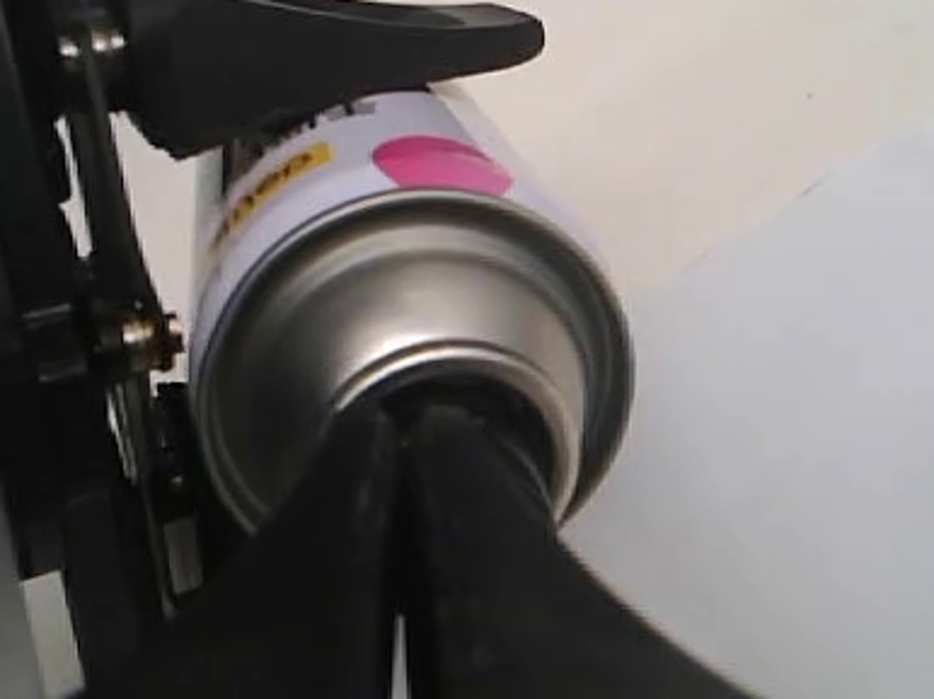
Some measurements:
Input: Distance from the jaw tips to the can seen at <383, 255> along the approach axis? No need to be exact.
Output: 0.04 metres
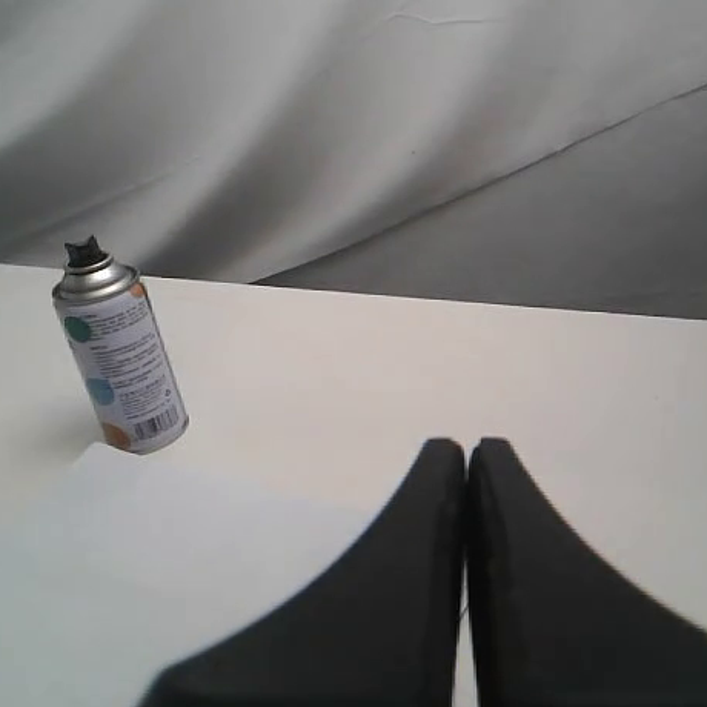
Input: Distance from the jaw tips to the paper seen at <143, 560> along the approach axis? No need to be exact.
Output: 0.29 metres
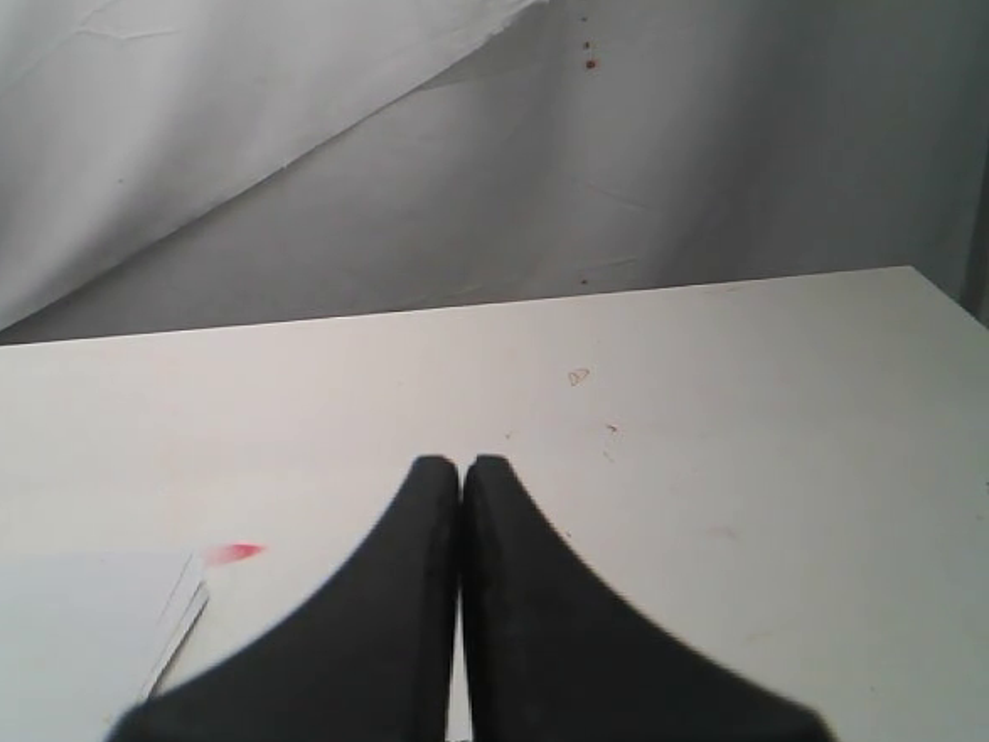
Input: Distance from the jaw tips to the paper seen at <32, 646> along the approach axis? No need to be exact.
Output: 0.22 metres
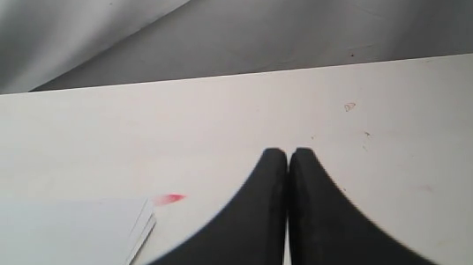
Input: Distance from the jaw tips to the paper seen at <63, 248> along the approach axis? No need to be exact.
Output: 0.22 metres
